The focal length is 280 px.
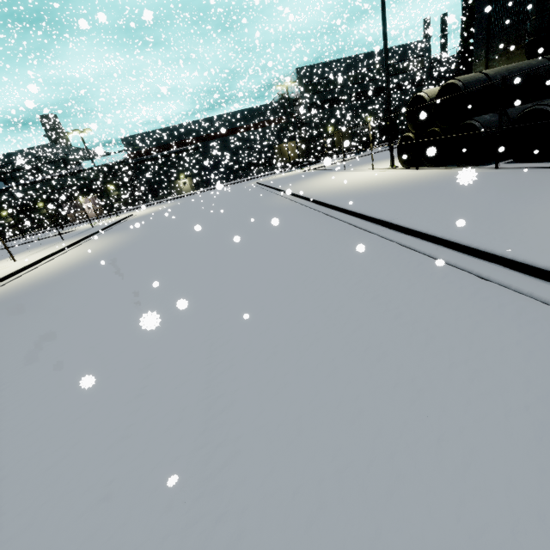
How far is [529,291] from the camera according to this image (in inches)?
145

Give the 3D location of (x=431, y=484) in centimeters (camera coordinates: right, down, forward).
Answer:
(118, 157, 206)

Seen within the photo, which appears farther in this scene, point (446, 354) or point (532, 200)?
point (532, 200)

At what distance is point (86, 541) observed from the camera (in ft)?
7.34

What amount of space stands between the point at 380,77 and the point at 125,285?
5828 centimetres

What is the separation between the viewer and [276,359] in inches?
147

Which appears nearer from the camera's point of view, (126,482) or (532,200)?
(126,482)

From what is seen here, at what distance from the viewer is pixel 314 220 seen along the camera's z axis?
10.4m

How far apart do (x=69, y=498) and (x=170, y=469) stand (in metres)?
0.98

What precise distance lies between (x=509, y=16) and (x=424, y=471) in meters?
24.8

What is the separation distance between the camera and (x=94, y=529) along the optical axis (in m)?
2.31

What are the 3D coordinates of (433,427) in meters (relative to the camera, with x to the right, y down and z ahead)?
(1.40, 1.35, 2.43)

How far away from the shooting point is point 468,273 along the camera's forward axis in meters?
4.58

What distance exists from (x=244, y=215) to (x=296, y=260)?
355 inches

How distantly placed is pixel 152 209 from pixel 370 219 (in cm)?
3424

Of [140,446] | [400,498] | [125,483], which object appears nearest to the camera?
[400,498]

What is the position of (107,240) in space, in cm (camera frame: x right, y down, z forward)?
(-1132, -236, 1862)

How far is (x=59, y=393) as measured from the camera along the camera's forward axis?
13.6ft

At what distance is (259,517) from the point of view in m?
2.12

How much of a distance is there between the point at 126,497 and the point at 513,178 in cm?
1155

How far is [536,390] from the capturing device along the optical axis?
2.53 metres

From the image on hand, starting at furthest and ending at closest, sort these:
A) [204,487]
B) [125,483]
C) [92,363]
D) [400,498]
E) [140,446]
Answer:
[92,363] > [140,446] > [125,483] > [204,487] > [400,498]

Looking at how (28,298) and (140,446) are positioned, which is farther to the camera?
(28,298)
